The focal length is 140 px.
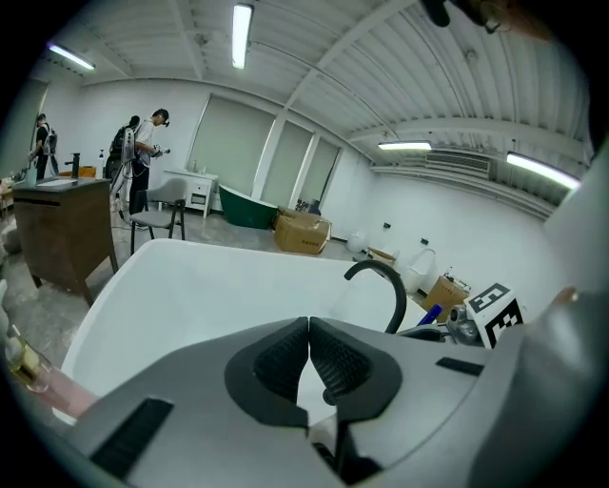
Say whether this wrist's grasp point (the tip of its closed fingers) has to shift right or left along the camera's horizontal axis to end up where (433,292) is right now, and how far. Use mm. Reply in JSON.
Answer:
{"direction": "right", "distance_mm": 2174}

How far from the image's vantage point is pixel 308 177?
368.4 centimetres

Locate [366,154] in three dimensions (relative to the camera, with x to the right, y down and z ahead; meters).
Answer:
(1.696, -2.573, 3.576)

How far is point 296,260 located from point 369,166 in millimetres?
4565

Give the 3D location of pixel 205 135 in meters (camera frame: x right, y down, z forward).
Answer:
(-2.220, -2.345, 2.266)

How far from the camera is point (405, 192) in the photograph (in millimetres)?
3395

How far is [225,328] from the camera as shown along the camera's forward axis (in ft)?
2.375

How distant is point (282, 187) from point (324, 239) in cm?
189.6

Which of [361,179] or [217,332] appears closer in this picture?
[217,332]

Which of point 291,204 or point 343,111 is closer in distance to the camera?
point 343,111

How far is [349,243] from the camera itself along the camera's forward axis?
161.51 inches

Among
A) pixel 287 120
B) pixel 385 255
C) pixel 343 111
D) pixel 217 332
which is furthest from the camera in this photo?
pixel 287 120

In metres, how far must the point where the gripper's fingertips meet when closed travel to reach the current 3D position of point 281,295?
0.861

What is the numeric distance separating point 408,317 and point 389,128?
120.19 inches

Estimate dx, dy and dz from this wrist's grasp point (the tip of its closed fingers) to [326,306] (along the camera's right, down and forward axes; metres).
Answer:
(0.155, 0.478, 1.054)

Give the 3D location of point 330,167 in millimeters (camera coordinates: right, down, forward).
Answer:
(651, -2197, 3785)

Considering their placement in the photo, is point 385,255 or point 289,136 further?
point 289,136

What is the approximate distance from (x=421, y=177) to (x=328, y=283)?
12.951 feet

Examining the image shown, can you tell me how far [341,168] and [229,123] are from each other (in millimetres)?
3055

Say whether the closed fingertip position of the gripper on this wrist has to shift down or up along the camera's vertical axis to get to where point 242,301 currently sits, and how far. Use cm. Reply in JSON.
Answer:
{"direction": "down", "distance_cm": 28.5}

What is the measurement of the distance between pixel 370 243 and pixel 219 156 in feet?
15.233

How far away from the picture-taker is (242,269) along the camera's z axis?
2.415 feet

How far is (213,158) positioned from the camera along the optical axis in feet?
8.398

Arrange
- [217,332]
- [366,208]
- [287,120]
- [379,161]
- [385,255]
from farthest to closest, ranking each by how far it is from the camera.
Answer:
[366,208], [379,161], [287,120], [385,255], [217,332]

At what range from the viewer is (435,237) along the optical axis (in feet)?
8.720

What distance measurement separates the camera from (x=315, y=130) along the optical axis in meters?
3.094

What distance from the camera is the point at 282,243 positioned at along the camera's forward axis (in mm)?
2430
